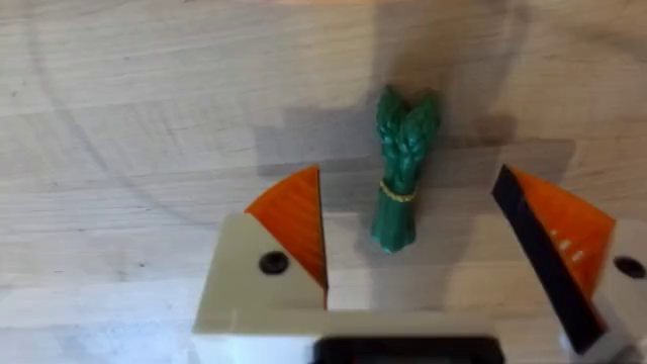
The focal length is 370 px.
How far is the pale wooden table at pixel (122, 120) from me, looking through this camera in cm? About 20.8 cm.
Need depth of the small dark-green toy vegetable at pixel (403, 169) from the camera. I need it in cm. About 18.7 cm.
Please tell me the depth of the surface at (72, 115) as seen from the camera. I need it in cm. About 20.6 cm.
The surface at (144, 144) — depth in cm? About 21.5 cm.
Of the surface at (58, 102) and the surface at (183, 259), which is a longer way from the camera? The surface at (183, 259).
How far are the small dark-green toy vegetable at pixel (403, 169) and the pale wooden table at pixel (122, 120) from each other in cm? About 15.8 cm.
